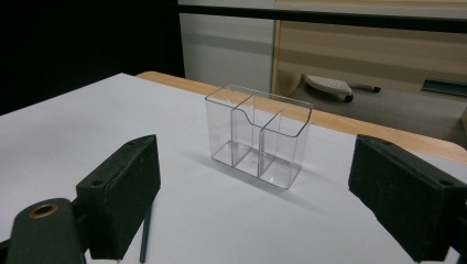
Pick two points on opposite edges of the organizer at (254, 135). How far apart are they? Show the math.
Actual span ≈ 11.1 cm
Edge pixels: (244, 171), (263, 93)
Span in the image = √((263 − 244)² + (171 − 93)²) = 80 px
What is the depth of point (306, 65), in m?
1.45
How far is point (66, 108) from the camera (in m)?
0.52
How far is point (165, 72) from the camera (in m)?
1.68
